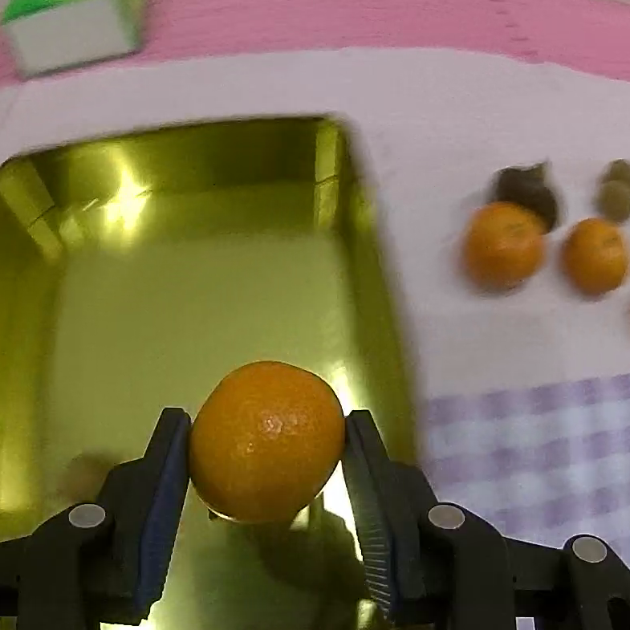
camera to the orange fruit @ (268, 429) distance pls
0.104 m
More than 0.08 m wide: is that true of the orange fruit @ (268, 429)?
no
